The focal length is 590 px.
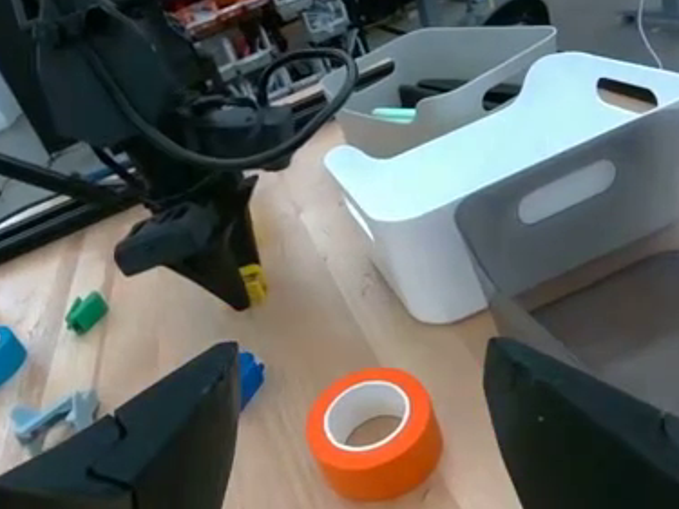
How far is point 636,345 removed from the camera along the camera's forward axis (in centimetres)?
29.7

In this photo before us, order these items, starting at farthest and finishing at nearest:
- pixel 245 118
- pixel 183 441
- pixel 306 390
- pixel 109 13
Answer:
1. pixel 245 118
2. pixel 306 390
3. pixel 109 13
4. pixel 183 441

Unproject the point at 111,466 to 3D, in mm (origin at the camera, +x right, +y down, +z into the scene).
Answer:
(-24, 22, 59)

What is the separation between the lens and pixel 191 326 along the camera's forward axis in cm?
44.2

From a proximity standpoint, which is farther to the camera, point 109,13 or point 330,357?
point 330,357

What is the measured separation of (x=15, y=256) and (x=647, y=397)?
2.261ft

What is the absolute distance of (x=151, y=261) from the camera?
33.8 centimetres

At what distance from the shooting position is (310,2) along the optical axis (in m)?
2.204

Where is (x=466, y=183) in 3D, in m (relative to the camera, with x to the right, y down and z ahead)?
(0.097, -0.054, 0.459)

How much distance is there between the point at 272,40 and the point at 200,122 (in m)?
2.090

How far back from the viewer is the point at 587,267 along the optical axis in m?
0.339

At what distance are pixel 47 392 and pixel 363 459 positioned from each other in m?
0.287

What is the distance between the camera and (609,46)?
2981 millimetres

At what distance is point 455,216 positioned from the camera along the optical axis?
11.93 inches

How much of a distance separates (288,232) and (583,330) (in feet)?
0.900

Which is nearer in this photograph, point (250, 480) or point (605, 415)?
point (605, 415)

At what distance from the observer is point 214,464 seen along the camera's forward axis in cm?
8.4

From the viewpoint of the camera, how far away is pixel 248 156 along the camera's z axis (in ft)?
1.234

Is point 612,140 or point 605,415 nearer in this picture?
point 605,415

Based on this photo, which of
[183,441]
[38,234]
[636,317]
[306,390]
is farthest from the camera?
[38,234]

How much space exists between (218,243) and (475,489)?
22.0 centimetres

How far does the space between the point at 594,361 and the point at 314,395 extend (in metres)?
0.150

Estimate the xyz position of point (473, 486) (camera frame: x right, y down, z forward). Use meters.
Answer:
(0.059, 0.102, 0.260)
